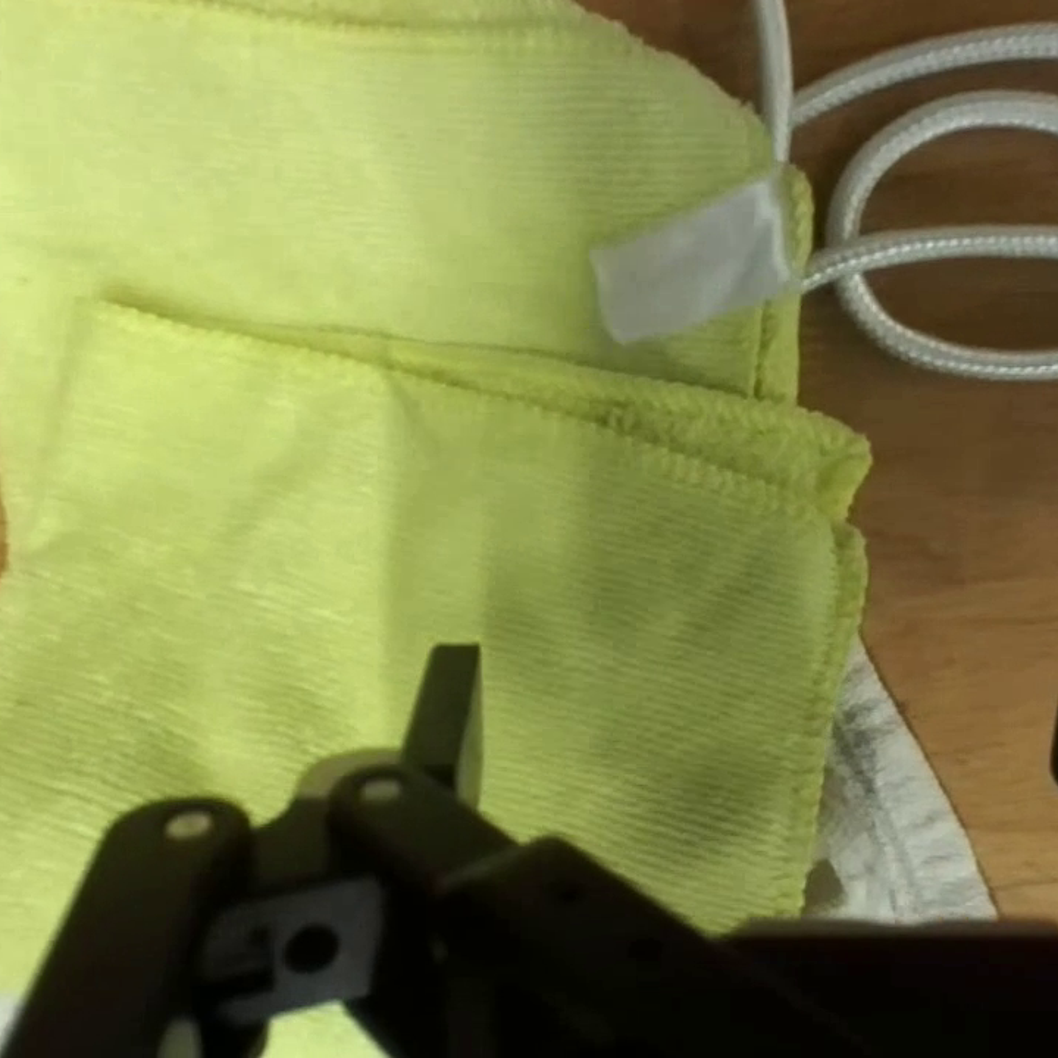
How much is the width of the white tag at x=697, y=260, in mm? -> About 18 mm.
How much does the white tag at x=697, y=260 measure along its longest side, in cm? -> About 3.3 cm.
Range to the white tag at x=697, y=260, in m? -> About 0.184 m.
